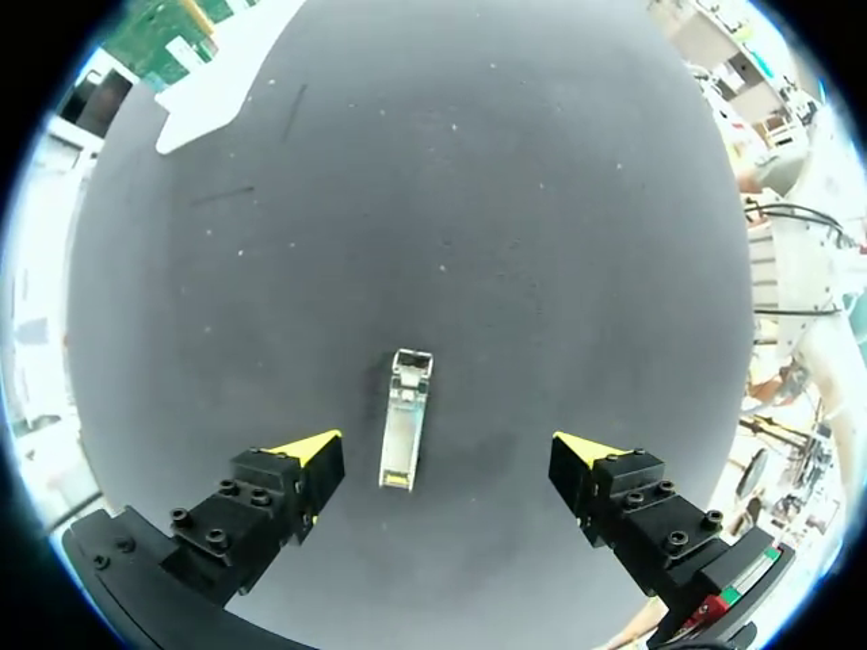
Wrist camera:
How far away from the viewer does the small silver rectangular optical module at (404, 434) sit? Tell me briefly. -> Approximately 11 cm.
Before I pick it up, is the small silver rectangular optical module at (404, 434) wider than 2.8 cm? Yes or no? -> No
